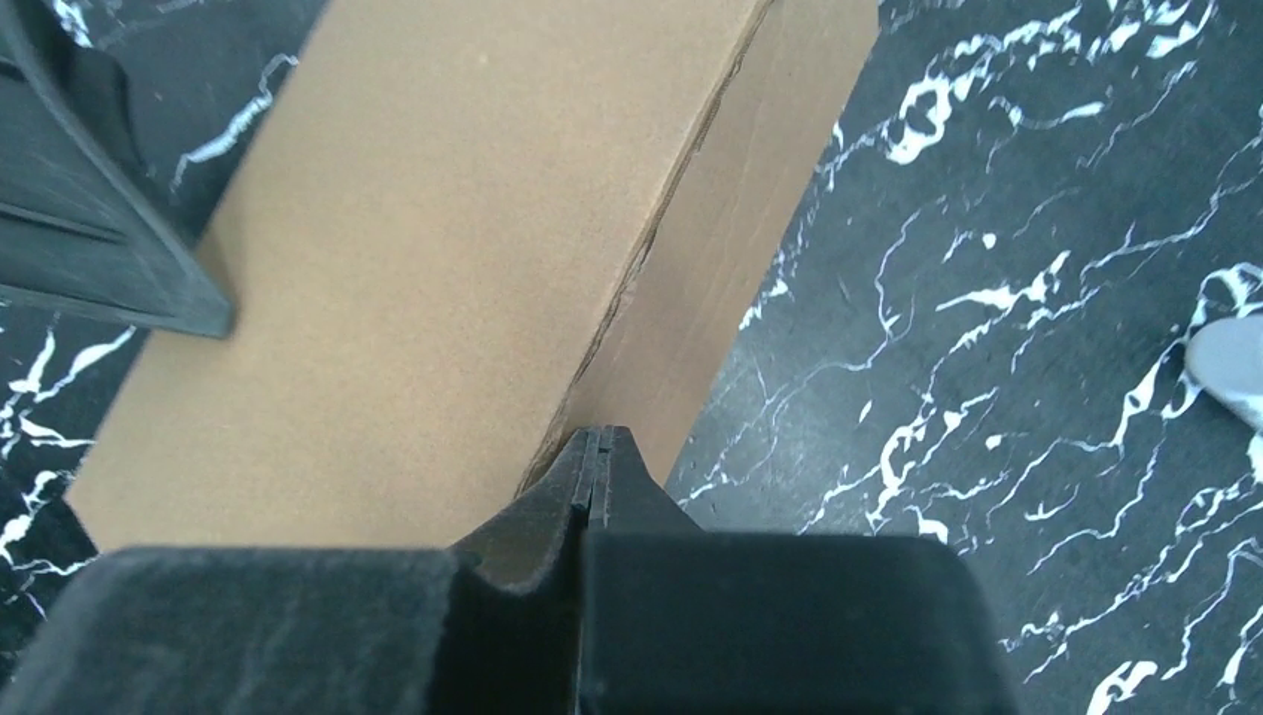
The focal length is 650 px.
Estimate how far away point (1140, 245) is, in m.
0.289
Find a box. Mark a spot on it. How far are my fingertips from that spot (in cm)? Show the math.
Where the fingertips would meet: pixel (598, 440), depth ~ 14.9 cm
Box: pixel (502, 216), depth ~ 16.2 cm
Forward = object depth - fingertip depth = 16.2 - 14.9 = 1.3 cm
Right of the fingertips ~ -2.5 cm
Down from the fingertips ~ -5.5 cm
Distance = sqrt(forward**2 + right**2 + down**2) = sqrt(1.3**2 + (-2.5)**2 + (-5.5)**2) = 6.2 cm
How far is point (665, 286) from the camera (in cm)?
16.0
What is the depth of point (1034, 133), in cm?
29.0
